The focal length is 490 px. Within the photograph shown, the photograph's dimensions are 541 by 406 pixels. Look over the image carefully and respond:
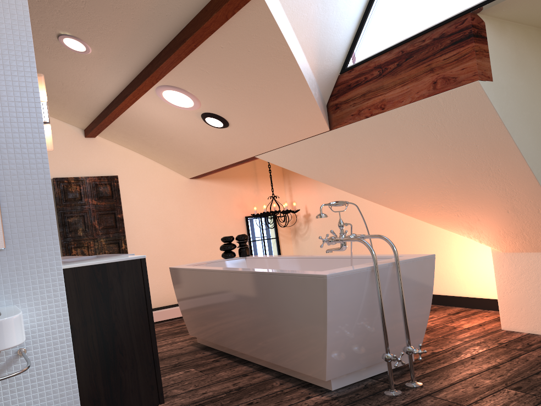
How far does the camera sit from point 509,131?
2669 mm

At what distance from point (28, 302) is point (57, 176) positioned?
366 cm

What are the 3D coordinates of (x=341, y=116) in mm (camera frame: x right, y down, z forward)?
(501, -608, 3478)

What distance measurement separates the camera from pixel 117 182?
5.23m

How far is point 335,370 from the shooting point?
250 centimetres

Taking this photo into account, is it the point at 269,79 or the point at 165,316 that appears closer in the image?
the point at 269,79

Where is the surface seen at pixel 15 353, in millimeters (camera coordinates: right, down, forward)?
(-842, 497, 1593)

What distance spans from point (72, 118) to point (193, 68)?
83.4 inches

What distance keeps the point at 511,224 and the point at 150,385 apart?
7.90 ft

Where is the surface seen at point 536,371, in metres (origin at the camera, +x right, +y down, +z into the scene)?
(1.41, 0.89, 2.55)

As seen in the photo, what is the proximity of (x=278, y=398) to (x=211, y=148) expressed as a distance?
2673 mm

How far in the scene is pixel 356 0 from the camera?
314 cm

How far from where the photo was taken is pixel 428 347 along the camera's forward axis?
3194 millimetres

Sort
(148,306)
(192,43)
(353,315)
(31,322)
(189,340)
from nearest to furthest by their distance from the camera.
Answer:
(31,322) → (148,306) → (353,315) → (192,43) → (189,340)

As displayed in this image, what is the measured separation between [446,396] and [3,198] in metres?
2.12

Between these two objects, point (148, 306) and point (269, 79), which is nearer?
point (148, 306)

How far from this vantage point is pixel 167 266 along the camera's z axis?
5.49 meters

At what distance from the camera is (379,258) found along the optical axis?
3002 mm

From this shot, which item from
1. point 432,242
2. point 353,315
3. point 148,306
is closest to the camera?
point 148,306

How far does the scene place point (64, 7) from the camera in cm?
303

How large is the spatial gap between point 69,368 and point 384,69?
2475mm

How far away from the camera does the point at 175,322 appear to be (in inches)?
200

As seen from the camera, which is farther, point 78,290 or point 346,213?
point 346,213
